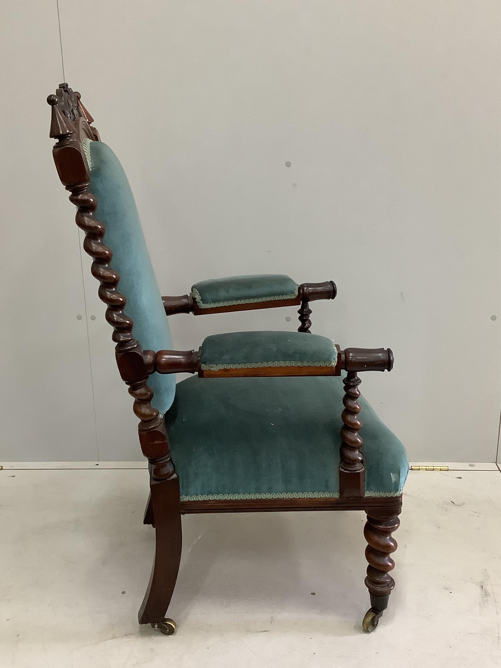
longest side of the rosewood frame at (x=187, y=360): 1.26 metres.
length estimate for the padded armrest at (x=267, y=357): 0.48 metres.
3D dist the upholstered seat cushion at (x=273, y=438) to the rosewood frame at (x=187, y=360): 0.25 metres.
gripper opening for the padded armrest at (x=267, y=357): 0.09 metres.
